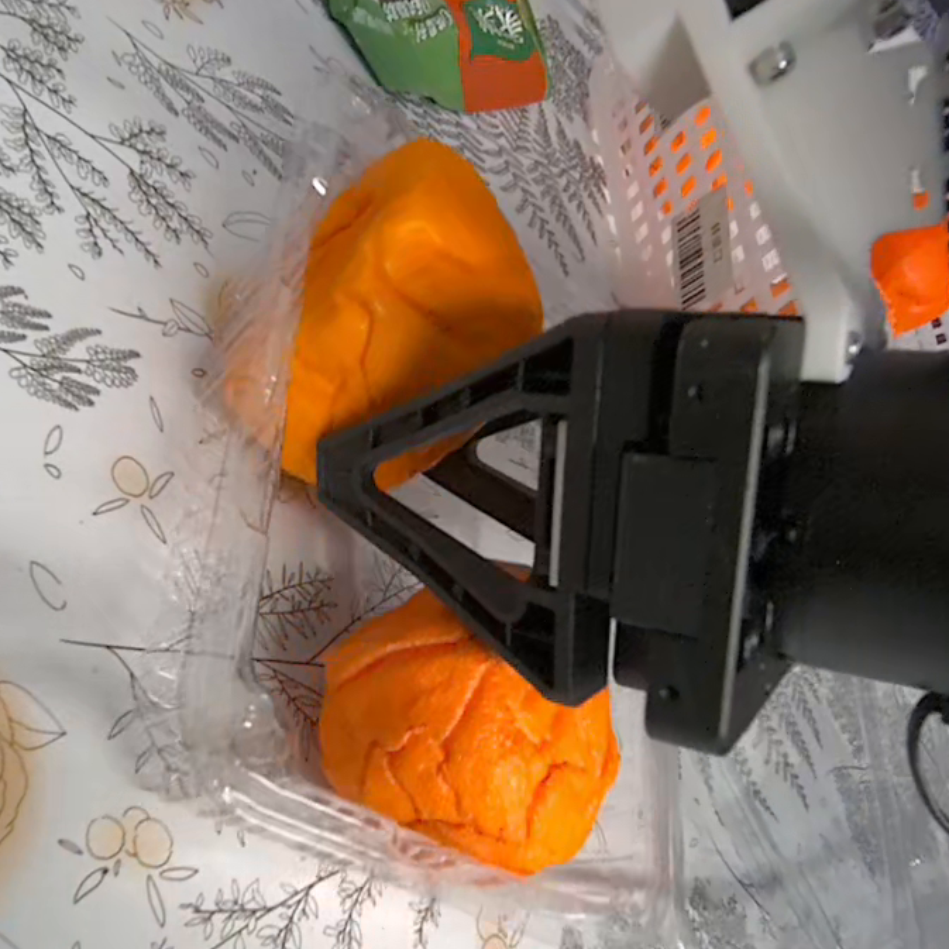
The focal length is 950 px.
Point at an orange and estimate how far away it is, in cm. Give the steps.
Location: (450, 749)
Opposite edges: (326, 665), (602, 800)
Size in the image = sqrt((602 - 326)^2 + (800 - 665)^2) = 307 px
Physical size: about 6.6 cm
Depth = focal length * physical size / size in the image = 950 * 6.6 / 307 = 20.4 cm
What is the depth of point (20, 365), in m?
0.208
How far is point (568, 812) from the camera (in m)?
0.203
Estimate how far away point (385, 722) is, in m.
0.199
